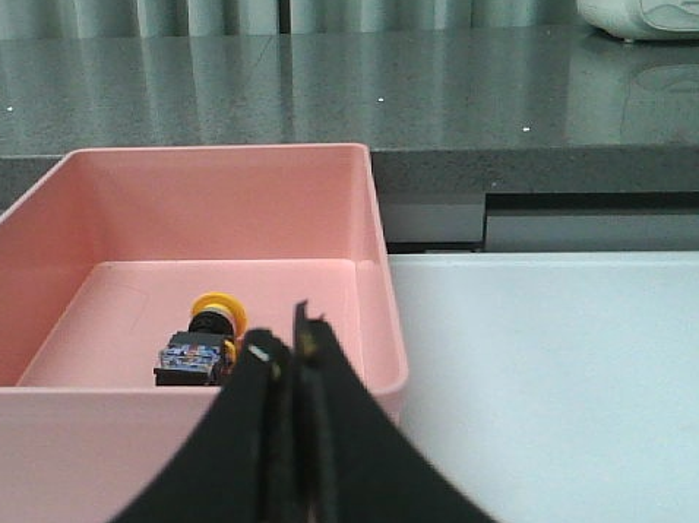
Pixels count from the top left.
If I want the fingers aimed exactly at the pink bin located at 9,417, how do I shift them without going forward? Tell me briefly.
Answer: Translate 11.1 centimetres to the left and 11.9 centimetres down.
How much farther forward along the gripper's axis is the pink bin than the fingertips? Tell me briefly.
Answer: 14.2 centimetres in the pointing direction.
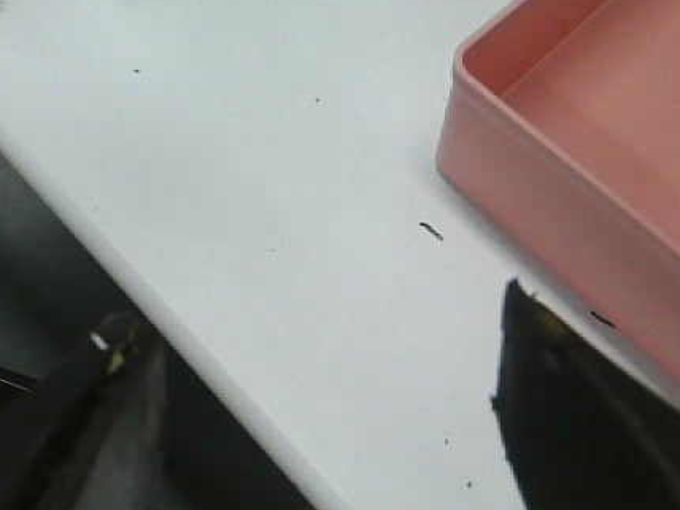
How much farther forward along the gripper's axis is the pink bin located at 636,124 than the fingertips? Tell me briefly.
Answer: 34.2 centimetres in the pointing direction.
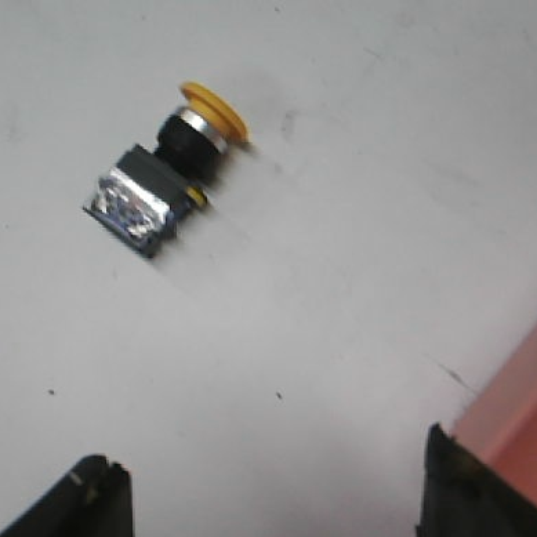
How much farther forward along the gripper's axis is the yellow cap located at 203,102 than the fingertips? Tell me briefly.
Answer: 21.8 centimetres in the pointing direction.
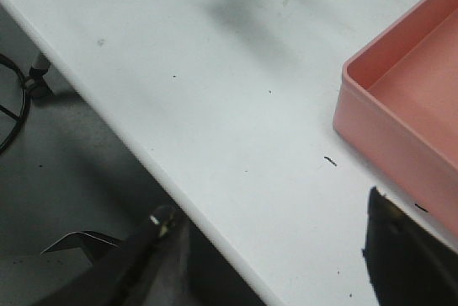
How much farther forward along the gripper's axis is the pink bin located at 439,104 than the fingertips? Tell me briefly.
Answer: 34.2 centimetres in the pointing direction.
